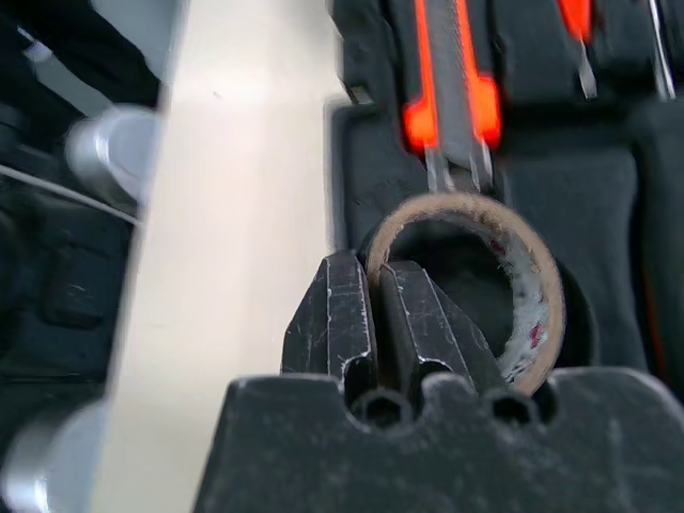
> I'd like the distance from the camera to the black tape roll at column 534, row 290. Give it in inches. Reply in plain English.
The range from the camera to the black tape roll at column 534, row 290 is 3.9 inches.
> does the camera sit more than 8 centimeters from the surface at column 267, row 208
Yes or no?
yes
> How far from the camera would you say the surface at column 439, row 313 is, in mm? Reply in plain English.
The z-distance from the camera to the surface at column 439, row 313 is 71 millimeters.
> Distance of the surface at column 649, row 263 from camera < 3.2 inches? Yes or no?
no
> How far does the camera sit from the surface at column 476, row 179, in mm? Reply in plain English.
Looking through the camera, the surface at column 476, row 179 is about 120 millimeters away.
